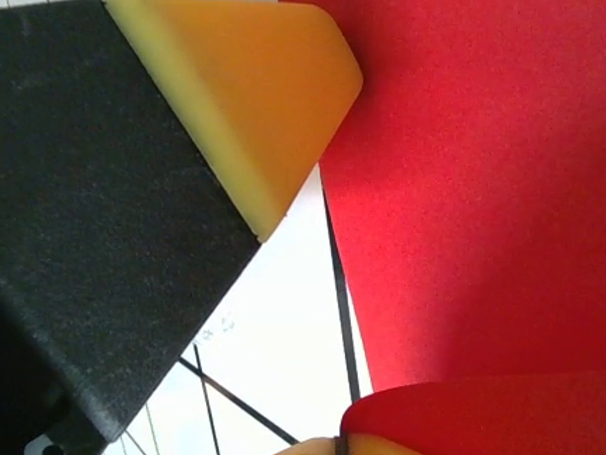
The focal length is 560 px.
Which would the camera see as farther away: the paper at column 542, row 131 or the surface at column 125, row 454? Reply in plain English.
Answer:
In terms of distance to the camera, between the paper at column 542, row 131 and the surface at column 125, row 454 the larger belongs to the surface at column 125, row 454.
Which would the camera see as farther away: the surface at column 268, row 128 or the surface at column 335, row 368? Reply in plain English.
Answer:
In terms of distance to the camera, between the surface at column 268, row 128 and the surface at column 335, row 368 the larger belongs to the surface at column 335, row 368.
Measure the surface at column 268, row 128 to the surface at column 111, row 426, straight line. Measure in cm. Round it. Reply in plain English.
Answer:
In the real scene, the surface at column 268, row 128 and the surface at column 111, row 426 are separated by 5 centimeters, point to point.
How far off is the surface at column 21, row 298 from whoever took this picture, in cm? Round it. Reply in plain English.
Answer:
The distance from the camera to the surface at column 21, row 298 is 7 centimeters.
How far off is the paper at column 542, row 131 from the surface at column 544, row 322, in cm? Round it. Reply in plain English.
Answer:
The actual distance between the surface at column 544, row 322 and the paper at column 542, row 131 is close to 3 centimeters.
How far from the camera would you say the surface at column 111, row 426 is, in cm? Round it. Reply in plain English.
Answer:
The camera depth at the surface at column 111, row 426 is 7 centimeters.
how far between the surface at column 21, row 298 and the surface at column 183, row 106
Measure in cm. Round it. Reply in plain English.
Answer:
Taking depth into account, the surface at column 21, row 298 and the surface at column 183, row 106 are 3 centimeters apart.
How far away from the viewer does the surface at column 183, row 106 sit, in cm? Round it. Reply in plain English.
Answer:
The range from the camera to the surface at column 183, row 106 is 7 centimeters.
